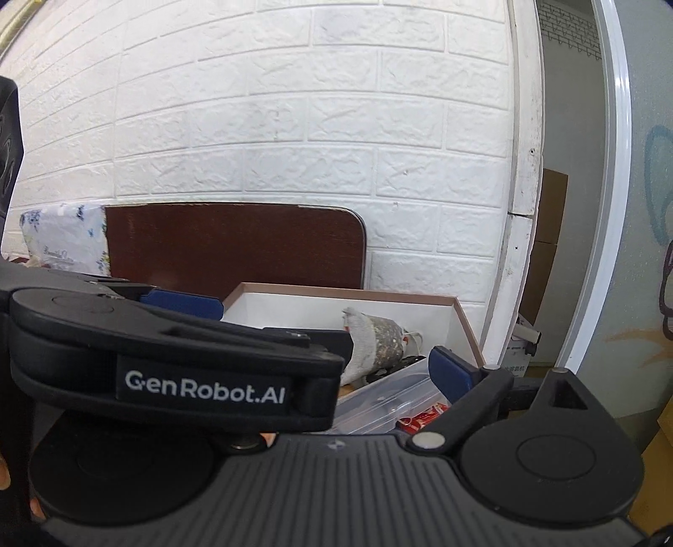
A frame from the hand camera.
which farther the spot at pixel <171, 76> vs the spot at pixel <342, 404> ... The spot at pixel <171, 76>.
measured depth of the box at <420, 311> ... 16.1 in.
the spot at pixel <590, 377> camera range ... 17.1 in.
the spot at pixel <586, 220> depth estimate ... 43.4 in.
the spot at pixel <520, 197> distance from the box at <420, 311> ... 8.5 in.
